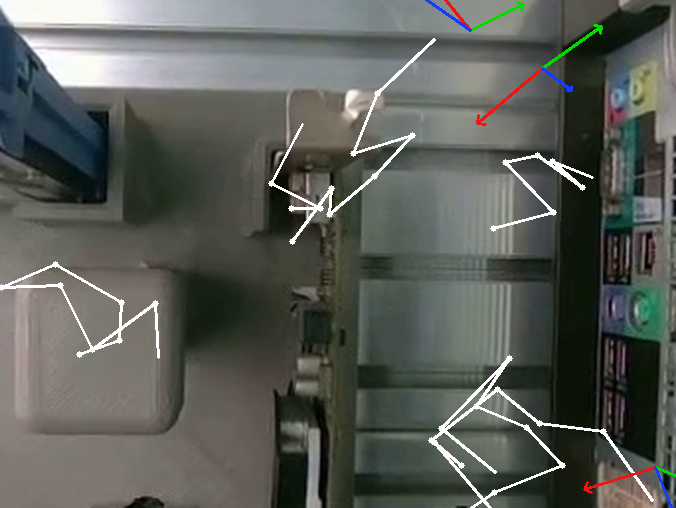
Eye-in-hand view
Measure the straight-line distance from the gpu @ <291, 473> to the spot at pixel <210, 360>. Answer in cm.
8.1 centimeters
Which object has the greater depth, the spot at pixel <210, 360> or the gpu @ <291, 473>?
the spot at pixel <210, 360>
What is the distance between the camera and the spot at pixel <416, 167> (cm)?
28.9 centimeters
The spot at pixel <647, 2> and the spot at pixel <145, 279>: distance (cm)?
17.6 centimeters
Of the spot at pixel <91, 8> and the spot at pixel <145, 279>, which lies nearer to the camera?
the spot at pixel <145, 279>
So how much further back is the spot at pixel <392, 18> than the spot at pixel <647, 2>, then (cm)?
5.2 centimeters
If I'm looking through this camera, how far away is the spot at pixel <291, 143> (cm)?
15.5 centimeters
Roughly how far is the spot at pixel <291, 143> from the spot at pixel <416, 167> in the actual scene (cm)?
13.9 centimeters
